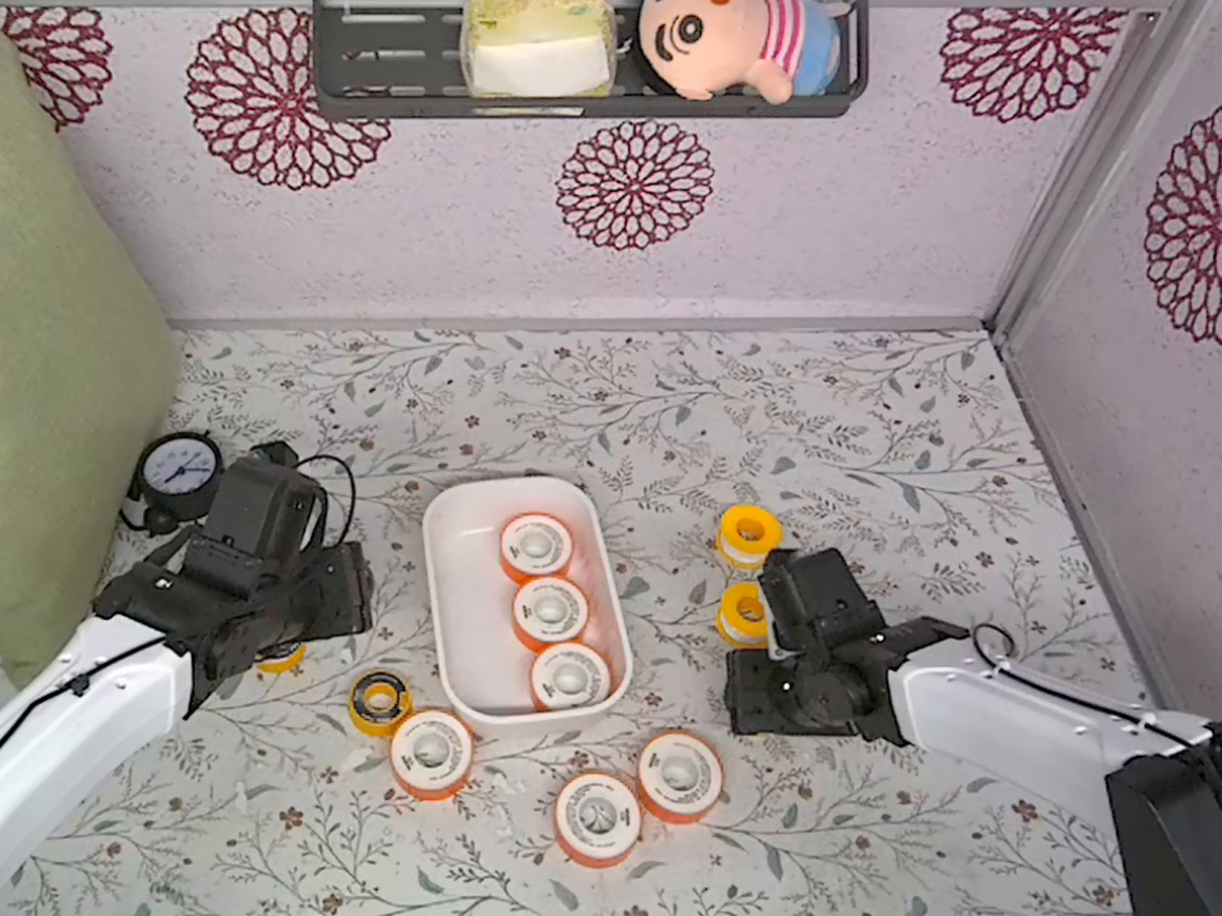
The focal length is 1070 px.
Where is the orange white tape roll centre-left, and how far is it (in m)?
(432, 753), 0.910 m
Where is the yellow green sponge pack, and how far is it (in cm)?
(525, 40), 92.3 cm
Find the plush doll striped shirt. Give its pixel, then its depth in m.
(726, 32), 0.863 m
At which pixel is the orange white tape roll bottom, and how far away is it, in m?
(597, 817), 0.879 m
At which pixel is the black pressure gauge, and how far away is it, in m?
(181, 475), 1.074 m
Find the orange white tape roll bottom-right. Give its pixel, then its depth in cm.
(680, 773), 90.3 cm
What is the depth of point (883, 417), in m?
1.164
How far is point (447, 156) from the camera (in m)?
1.125
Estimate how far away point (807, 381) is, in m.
1.198
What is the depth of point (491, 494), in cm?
101.0
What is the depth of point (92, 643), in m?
0.565
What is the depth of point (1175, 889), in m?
0.458
